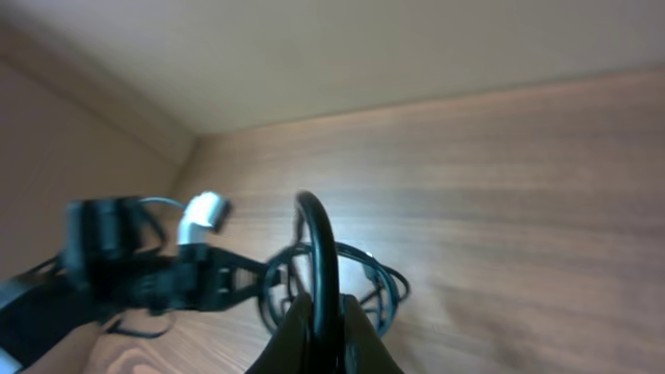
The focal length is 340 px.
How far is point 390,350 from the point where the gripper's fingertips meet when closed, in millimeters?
406

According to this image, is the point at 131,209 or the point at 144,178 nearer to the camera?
the point at 131,209

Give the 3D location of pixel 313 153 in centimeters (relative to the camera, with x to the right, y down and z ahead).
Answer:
(-3.4, -7.0, 72.3)

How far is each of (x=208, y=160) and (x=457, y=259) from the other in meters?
0.735

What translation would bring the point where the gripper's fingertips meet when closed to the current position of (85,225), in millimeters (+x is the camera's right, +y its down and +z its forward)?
(-244, 5, 240)

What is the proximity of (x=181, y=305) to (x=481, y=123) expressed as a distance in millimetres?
492

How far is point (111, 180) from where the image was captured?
0.850 m

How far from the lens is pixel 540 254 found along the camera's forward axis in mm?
407

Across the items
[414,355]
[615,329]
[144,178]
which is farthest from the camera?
[144,178]

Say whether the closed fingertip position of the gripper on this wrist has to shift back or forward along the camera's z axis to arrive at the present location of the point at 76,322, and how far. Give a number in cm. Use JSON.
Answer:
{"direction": "forward", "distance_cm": 21.9}

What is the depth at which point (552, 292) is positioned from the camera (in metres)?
0.382

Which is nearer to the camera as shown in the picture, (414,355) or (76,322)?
(76,322)

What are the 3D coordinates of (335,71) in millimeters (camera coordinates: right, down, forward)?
(11, -212, 621)

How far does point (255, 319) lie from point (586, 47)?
649mm

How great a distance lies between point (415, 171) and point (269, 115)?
420mm

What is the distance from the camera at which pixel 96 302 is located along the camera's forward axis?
1.078ft

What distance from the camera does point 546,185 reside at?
0.440 meters

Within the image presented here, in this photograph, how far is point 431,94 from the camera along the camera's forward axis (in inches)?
23.73

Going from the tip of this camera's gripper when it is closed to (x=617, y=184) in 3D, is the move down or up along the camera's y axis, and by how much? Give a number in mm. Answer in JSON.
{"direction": "up", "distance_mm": 37}

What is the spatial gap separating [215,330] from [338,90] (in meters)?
0.519

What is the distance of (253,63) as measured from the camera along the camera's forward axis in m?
0.668

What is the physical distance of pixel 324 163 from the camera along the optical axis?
2.253 feet

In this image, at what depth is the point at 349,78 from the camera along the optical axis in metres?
0.628

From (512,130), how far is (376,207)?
0.238 metres

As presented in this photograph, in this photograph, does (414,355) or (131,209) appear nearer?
(131,209)

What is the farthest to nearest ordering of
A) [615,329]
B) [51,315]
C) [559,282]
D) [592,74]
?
[592,74] → [559,282] → [615,329] → [51,315]

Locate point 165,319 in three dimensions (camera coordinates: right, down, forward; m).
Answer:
(-0.354, 0.289, 0.725)
